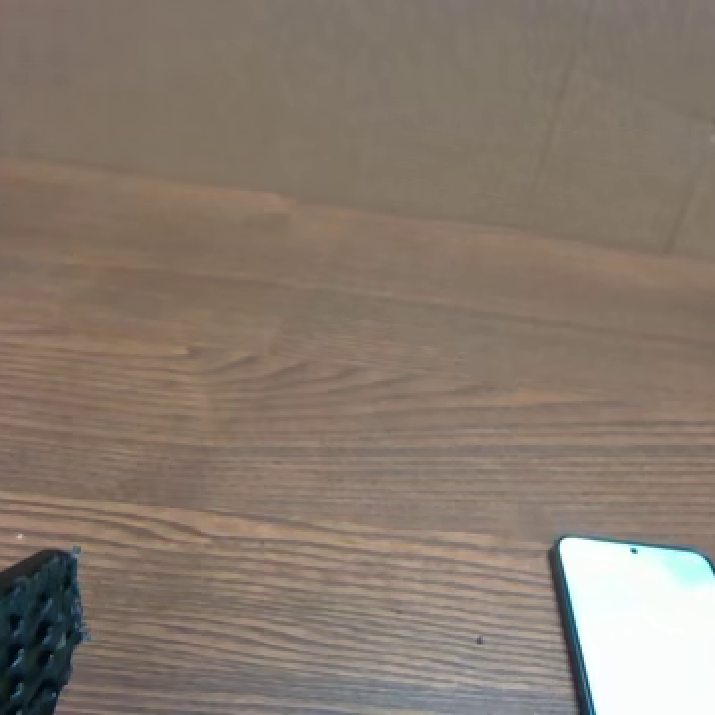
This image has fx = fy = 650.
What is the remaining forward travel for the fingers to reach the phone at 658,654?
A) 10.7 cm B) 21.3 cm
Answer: A) 10.7 cm
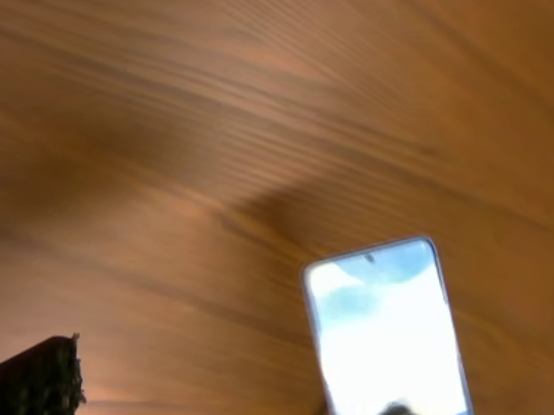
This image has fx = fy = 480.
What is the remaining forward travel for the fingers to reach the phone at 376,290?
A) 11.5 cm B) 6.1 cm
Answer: A) 11.5 cm
